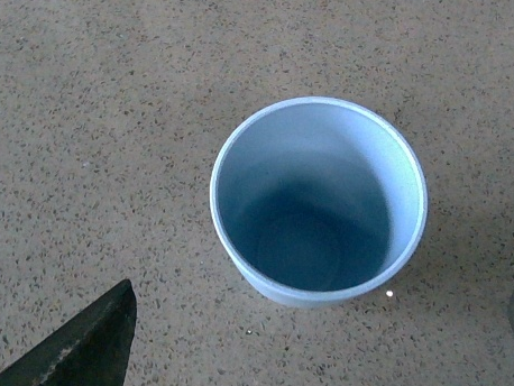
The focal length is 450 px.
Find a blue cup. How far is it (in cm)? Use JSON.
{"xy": [318, 185], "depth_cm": 23.2}
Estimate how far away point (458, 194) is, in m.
0.276
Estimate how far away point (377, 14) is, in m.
0.329
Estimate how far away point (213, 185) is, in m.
0.160
